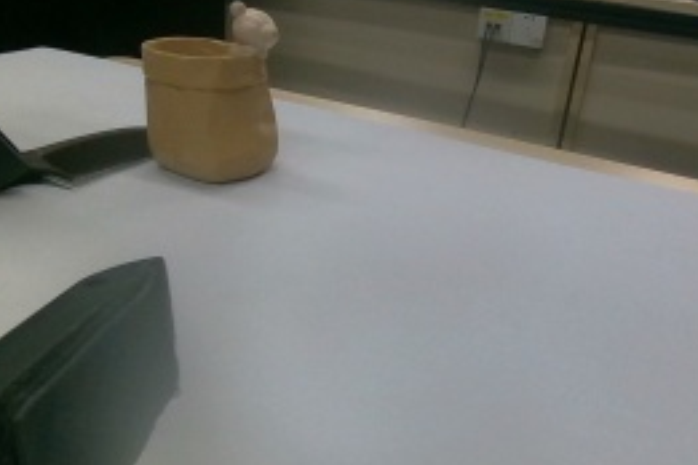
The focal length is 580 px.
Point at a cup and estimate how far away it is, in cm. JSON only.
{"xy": [209, 108], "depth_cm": 34.7}
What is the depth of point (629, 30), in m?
1.345
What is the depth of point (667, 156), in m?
1.433
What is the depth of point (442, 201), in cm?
37.4
